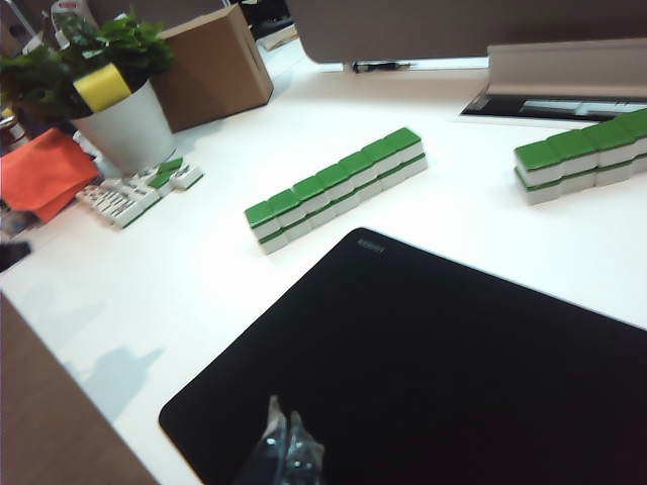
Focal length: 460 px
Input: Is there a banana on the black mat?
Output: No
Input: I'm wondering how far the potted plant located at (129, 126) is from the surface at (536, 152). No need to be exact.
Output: 646 mm.
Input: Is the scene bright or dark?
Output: Bright
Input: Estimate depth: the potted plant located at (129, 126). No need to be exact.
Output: 787 mm.
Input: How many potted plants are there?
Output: One
